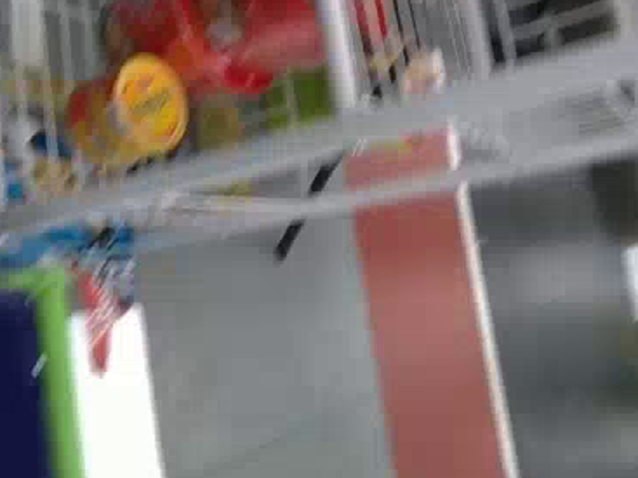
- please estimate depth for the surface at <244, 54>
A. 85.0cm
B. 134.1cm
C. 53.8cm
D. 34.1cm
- C.
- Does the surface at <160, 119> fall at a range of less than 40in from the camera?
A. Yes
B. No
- A.
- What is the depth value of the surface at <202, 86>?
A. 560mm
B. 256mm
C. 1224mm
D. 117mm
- A.
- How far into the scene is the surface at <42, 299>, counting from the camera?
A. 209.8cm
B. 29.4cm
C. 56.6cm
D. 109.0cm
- B.
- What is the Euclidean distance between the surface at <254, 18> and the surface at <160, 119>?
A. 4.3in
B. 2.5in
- A.
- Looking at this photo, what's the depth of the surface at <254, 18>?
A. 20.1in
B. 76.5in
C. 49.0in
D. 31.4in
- A.
